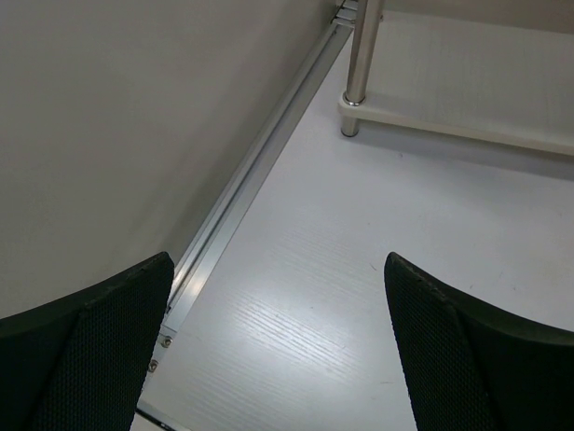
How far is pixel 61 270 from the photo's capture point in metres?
0.323

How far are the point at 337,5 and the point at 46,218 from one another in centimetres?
59.6

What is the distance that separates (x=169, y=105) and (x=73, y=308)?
1.042ft

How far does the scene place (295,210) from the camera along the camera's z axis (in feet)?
1.568

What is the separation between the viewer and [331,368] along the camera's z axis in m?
0.395

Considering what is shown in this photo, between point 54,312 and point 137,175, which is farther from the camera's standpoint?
point 137,175

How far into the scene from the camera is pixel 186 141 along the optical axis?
1.379 ft

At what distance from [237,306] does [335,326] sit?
4.58 inches

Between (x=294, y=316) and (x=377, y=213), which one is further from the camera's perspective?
(x=377, y=213)

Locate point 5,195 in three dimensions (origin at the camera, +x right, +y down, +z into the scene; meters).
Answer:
(-0.192, -0.014, 0.249)

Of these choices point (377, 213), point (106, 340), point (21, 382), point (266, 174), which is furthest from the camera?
point (266, 174)

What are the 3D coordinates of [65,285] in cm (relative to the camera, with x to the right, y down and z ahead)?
(-20.3, 6.4, 33.5)

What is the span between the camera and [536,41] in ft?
1.660

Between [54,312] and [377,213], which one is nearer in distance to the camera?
[54,312]

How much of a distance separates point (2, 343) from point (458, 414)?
0.091 meters

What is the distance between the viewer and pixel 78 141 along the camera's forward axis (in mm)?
288

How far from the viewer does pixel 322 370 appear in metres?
0.394

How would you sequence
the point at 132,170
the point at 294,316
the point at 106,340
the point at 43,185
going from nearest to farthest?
the point at 106,340, the point at 43,185, the point at 132,170, the point at 294,316

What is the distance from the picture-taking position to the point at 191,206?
18.97 inches

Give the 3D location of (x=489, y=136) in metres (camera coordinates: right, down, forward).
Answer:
(0.249, -0.097, 0.444)

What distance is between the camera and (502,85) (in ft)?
1.547

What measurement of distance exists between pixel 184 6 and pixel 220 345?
345mm

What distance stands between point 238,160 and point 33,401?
480 millimetres
